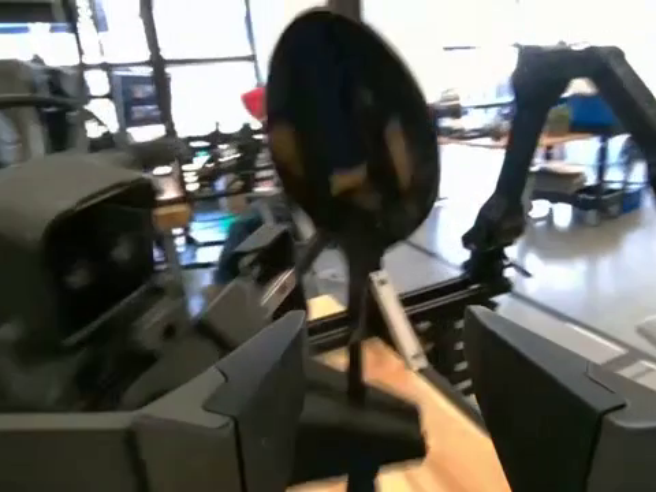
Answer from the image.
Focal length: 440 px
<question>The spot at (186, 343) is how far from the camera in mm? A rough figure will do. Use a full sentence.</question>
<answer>From the viewpoint of this photo, the spot at (186, 343) is 157 millimetres away.</answer>
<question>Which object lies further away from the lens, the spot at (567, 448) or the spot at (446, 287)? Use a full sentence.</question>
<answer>Of the spot at (567, 448) and the spot at (446, 287), the camera is farther from the spot at (446, 287).</answer>
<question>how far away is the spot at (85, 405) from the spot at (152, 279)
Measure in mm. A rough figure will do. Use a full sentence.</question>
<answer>The segment joining the spot at (152, 279) and the spot at (85, 405) has a length of 53 millimetres.</answer>
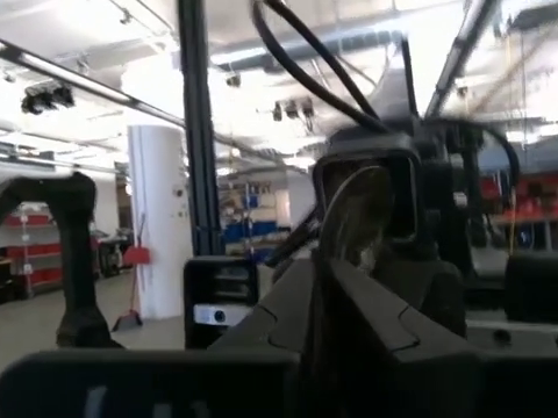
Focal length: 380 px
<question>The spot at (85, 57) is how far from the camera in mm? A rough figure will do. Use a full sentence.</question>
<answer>From the viewpoint of this photo, the spot at (85, 57) is 3941 millimetres away.</answer>
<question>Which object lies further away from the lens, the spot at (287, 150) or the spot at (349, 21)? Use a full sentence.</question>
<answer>Of the spot at (287, 150) and the spot at (349, 21), the camera is farther from the spot at (287, 150).</answer>
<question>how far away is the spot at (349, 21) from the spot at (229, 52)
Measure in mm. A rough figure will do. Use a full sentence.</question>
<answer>The segment joining the spot at (229, 52) and the spot at (349, 21) has a length of 1202 millimetres.</answer>
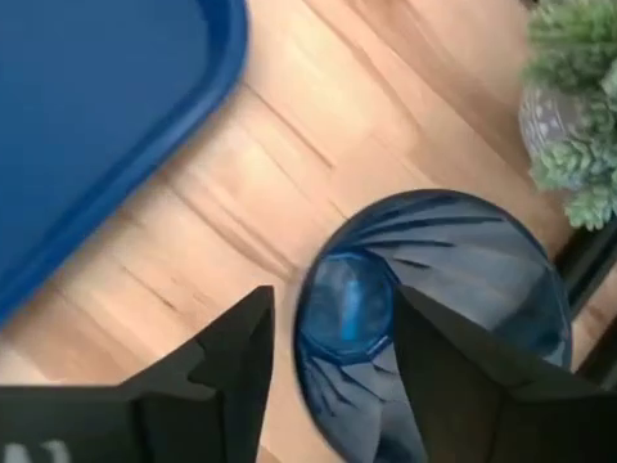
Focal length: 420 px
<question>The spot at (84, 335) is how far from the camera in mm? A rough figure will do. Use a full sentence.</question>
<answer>From the viewpoint of this photo, the spot at (84, 335) is 208 millimetres away.</answer>
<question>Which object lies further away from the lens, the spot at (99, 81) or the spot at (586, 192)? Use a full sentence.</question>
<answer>Of the spot at (99, 81) and the spot at (586, 192), the camera is farther from the spot at (99, 81).</answer>
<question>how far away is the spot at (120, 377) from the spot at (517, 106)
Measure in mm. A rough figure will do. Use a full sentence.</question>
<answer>The segment joining the spot at (517, 106) and the spot at (120, 377) has a length of 280 millimetres.</answer>
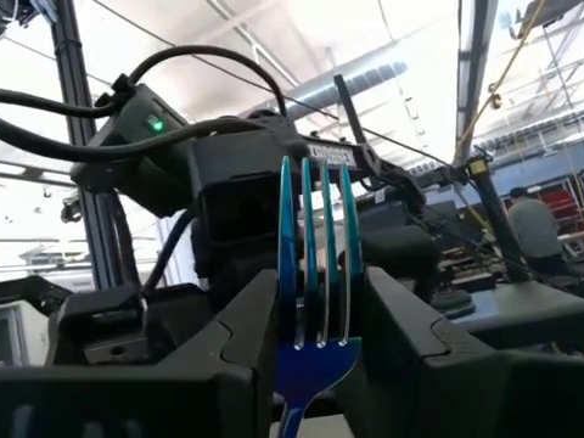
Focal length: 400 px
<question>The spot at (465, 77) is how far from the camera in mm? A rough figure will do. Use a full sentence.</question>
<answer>From the viewpoint of this photo, the spot at (465, 77) is 3382 millimetres away.</answer>
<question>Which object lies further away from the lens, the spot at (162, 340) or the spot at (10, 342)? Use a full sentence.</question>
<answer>Of the spot at (162, 340) and the spot at (10, 342), the camera is farther from the spot at (10, 342).</answer>
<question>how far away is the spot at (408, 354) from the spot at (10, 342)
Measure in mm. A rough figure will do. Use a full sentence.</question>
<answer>The segment joining the spot at (10, 342) and the spot at (408, 354) has a length of 4707 millimetres.</answer>
